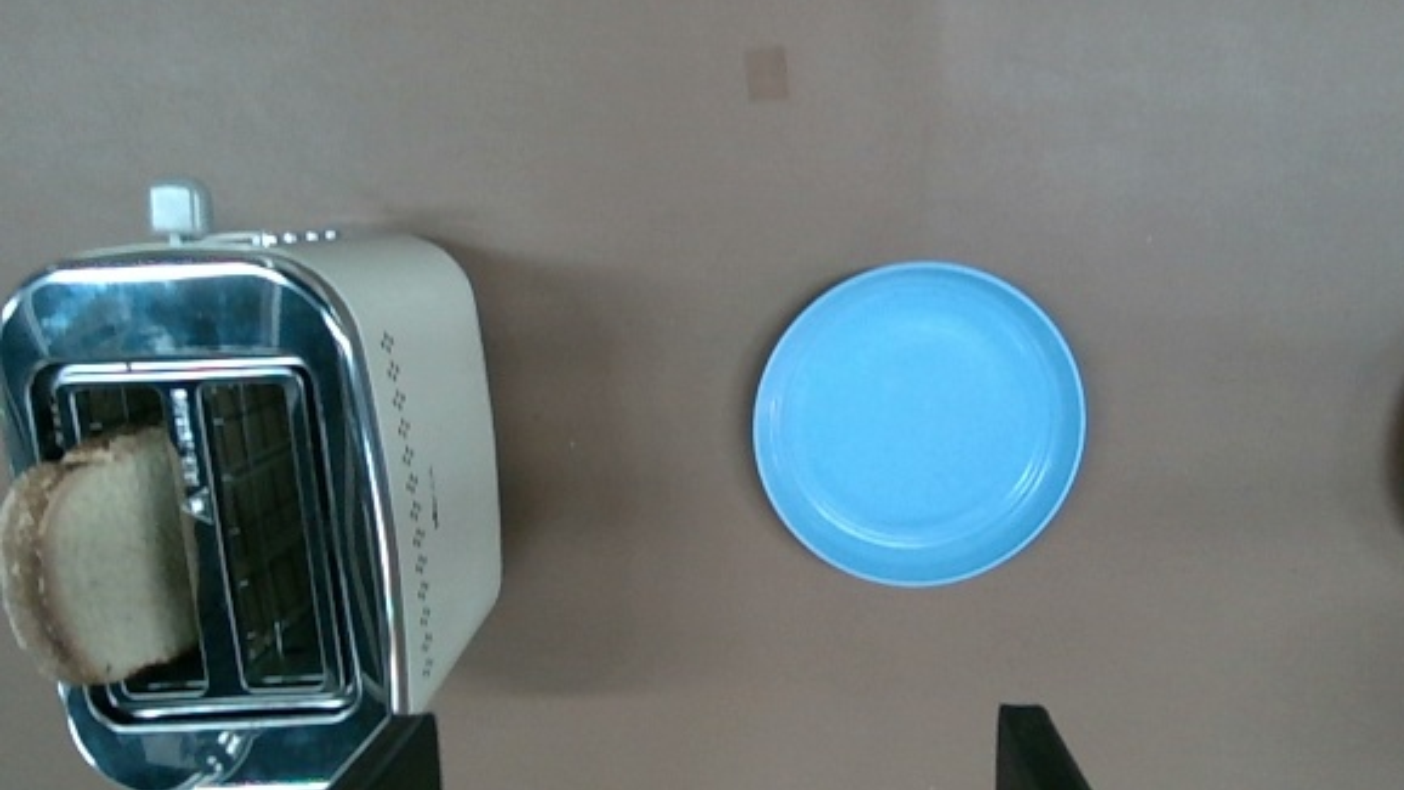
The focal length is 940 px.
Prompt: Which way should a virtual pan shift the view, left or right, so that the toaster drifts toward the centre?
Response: Left.

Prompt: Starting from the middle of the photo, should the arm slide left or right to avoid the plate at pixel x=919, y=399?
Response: Left.

